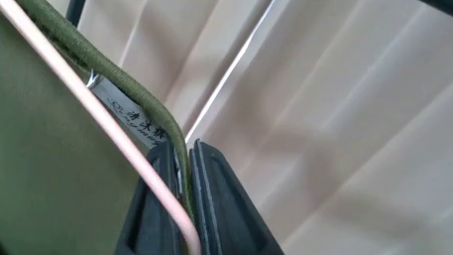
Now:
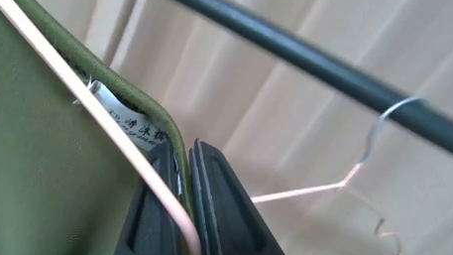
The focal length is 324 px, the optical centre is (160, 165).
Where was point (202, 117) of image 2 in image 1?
[342, 143]
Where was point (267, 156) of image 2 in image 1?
[422, 201]
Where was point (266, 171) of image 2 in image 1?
[416, 219]
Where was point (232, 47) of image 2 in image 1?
[406, 62]
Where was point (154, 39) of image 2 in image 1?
[297, 44]
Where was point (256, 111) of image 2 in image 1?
[420, 144]
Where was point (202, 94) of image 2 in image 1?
[348, 116]
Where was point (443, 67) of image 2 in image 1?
out of view
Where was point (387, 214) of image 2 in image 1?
out of view
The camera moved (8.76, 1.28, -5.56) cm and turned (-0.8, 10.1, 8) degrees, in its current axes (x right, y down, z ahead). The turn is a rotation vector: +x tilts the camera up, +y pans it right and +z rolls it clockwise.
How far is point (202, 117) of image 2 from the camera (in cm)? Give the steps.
Same point in image 1: (342, 143)
Lens distortion: small
Without the rotation = (342, 143) rotated by (0.8, -10.1, -8) degrees = (269, 121)
Disparity in x = 269 − 202 = 67 px
Pixels from centre = 269 − 160 = 109 px
Depth = (focal length × move right − pixels from centre × move ahead) ÷ disparity = (324 × 8.76 − 109 × (-5.56)) ÷ 67 = (2838.24 − (-606.04)) ÷ 67 = 3444.28 ÷ 67 = 51.4 cm
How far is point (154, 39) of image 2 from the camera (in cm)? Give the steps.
Same point in image 1: (297, 44)
Lens distortion: small
Without the rotation = (297, 44) rotated by (0.8, -10.1, -8) degrees = (217, 32)
Disparity in x = 217 − 154 = 63 px
Pixels from centre = 217 − 160 = 57 px
Depth = (focal length × move right − pixels from centre × move ahead) ÷ disparity = (324 × 8.76 − 57 × (-5.56)) ÷ 63 = (2838.24 − (-316.92)) ÷ 63 = 3155.16 ÷ 63 = 50.1 cm
